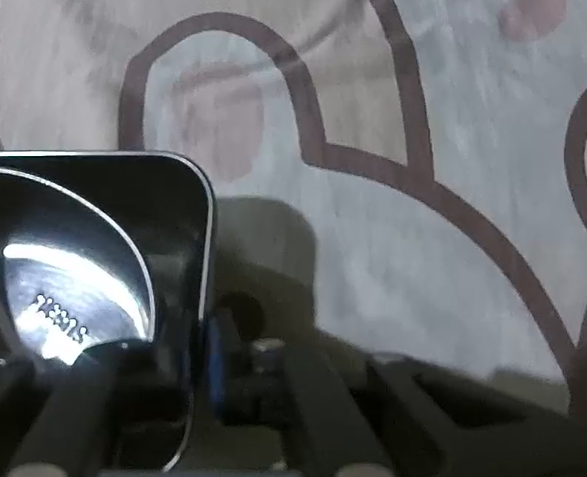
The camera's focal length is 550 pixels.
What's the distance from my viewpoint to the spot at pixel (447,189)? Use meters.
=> 0.218 meters
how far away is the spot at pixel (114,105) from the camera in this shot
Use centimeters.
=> 23.2 centimeters
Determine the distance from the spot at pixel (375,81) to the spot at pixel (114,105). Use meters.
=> 0.116 meters
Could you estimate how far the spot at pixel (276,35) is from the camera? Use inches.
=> 9.6 inches
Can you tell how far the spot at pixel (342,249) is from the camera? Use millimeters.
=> 211 millimeters
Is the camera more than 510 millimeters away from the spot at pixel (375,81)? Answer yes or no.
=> no
